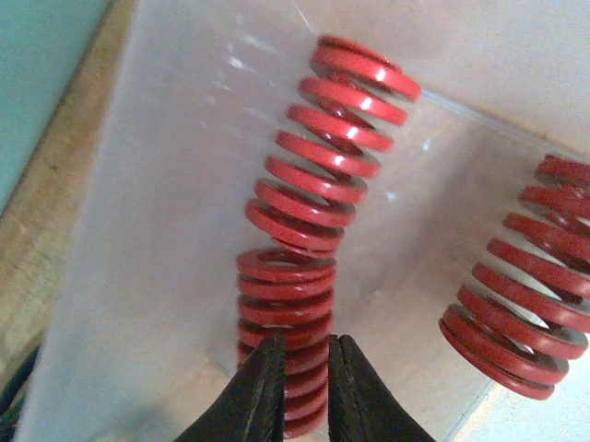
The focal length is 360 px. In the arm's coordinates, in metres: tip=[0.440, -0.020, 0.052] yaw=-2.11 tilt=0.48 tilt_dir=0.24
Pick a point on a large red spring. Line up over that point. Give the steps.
Large red spring: pixel (286, 281)
Where the gripper would land: (303, 351)
Offset right in the image ~ -0.003 m
Offset up in the image ~ 0.019 m
Image right, in the arm's axes = (cos(yaw), sin(yaw)) = (cos(-2.11), sin(-2.11)) = (-0.513, -0.858)
Image up, in the arm's axes = (-sin(yaw), cos(yaw)) = (0.858, -0.513)
Move = offset right * image right + offset up * image up = -0.003 * (-0.513, -0.858) + 0.019 * (0.858, -0.513) = (0.018, -0.007) m
New position = tip + move = (0.440, -0.020) + (0.018, -0.007) = (0.458, -0.027) m
Length of the move = sqrt(0.018**2 + (-0.007)**2) = 0.019 m
Lined up before moving (within 0.02 m)? 0.019 < 0.02, so yes
